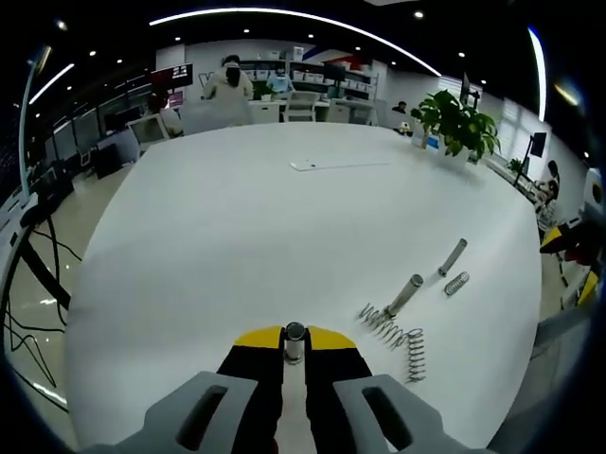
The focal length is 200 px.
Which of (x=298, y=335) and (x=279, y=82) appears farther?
(x=279, y=82)

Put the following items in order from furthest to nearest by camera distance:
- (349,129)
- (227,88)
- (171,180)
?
(227,88) > (349,129) > (171,180)

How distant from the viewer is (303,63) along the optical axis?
12.772ft

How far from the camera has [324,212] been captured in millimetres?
304

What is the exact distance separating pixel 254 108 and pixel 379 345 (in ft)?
9.594

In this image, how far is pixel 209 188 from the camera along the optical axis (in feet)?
1.138

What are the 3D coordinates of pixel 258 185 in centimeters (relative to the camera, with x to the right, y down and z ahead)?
(-7.3, -9.3, 35.8)

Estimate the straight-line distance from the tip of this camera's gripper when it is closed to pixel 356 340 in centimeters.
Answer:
7.4

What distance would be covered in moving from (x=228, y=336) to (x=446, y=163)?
0.929 meters

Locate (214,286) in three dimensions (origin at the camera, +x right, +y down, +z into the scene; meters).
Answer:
(-0.088, 0.053, 0.193)

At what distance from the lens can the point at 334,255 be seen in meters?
0.237

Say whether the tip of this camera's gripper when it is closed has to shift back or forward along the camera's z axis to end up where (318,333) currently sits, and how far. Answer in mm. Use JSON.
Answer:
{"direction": "back", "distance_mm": 20}

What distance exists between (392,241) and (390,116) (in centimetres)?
184.0

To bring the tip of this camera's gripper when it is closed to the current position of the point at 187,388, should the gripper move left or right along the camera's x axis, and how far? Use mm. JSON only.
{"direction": "left", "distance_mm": 41}

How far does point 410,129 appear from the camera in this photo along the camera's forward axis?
1.041 meters

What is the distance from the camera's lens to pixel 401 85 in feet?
14.807

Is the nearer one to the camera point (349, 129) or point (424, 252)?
point (424, 252)

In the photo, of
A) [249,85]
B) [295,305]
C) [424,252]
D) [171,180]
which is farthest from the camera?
[249,85]

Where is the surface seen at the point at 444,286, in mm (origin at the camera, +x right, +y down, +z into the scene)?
(189, 65, 203)

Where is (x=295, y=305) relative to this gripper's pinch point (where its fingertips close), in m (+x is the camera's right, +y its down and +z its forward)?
(-0.006, 0.008, 0.069)

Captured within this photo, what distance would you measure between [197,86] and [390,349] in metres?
6.087

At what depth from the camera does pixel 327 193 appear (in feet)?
1.148

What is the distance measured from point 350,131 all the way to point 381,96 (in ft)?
21.359

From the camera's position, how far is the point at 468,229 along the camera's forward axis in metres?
0.304

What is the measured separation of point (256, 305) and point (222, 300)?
0.034m

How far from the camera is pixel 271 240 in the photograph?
0.820 feet

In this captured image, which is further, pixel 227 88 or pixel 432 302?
pixel 227 88
